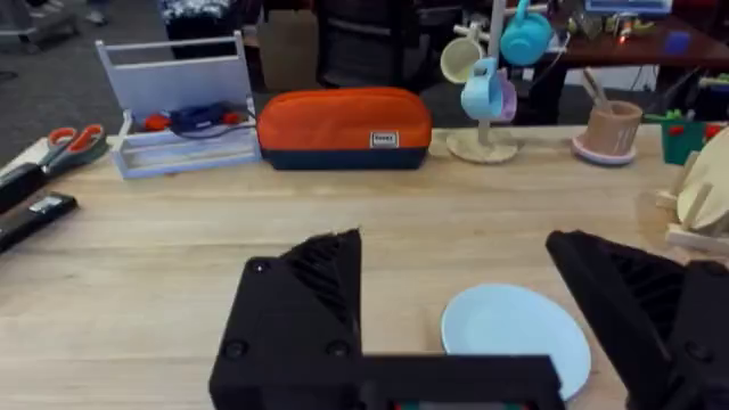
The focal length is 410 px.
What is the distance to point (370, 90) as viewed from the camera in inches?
21.43

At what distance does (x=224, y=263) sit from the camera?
1.386ft

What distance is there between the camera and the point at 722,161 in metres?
0.417

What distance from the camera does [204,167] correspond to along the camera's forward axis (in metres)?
0.577

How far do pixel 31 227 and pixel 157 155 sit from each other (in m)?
0.170

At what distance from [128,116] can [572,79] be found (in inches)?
112.07

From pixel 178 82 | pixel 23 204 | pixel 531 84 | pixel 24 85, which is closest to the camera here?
pixel 23 204

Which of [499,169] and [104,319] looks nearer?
[104,319]

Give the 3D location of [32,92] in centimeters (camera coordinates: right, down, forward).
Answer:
(-268.7, -95.1, 338.8)

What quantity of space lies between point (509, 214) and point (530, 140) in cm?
20.1

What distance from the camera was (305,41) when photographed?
288.9 cm

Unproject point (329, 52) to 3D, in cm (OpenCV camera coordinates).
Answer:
(-14.9, -74.0, 196.6)

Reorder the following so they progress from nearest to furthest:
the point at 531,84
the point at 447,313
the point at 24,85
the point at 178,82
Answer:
the point at 447,313, the point at 178,82, the point at 531,84, the point at 24,85

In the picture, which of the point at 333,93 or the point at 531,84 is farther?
the point at 531,84

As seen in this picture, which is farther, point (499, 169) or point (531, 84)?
point (531, 84)

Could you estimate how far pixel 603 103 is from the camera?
54.5 centimetres

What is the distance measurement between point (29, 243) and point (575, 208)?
2.029 feet

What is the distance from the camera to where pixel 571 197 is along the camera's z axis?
50.5 centimetres

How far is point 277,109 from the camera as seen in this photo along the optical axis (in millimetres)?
544

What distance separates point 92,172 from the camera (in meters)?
0.571

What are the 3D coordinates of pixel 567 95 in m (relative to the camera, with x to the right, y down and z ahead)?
(1.314, -0.726, 2.639)

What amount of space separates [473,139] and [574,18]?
1.131 metres

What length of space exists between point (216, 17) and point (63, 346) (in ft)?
6.899
